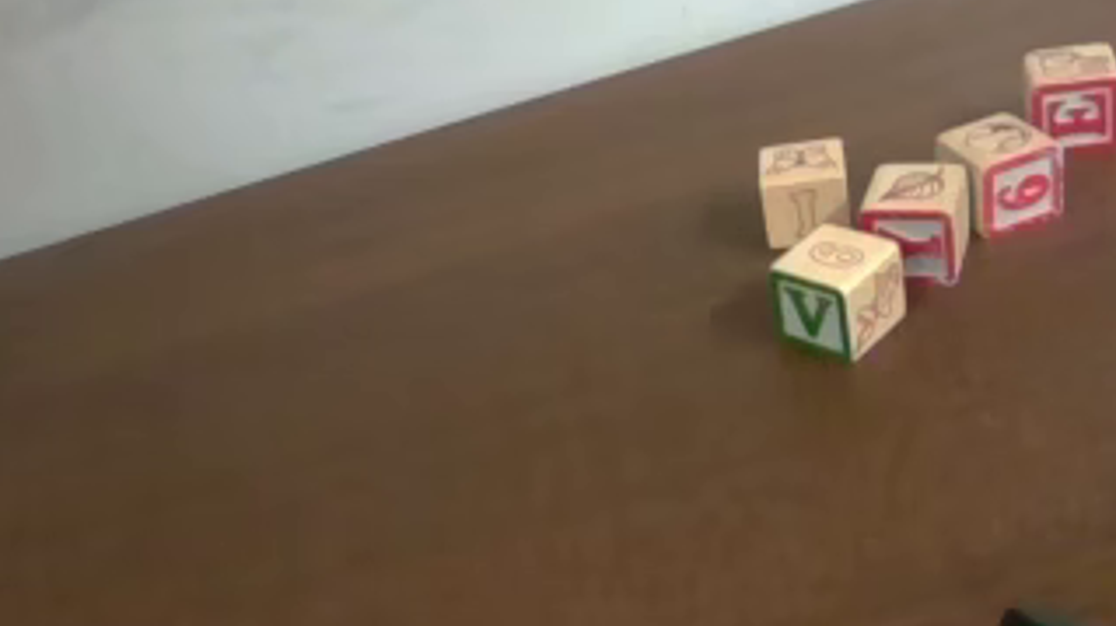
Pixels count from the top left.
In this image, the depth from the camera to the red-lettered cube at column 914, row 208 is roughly 37.5 cm.
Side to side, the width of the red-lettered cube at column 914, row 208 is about 3.3 cm.
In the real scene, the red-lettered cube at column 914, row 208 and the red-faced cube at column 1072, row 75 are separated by 10.1 cm, point to point.
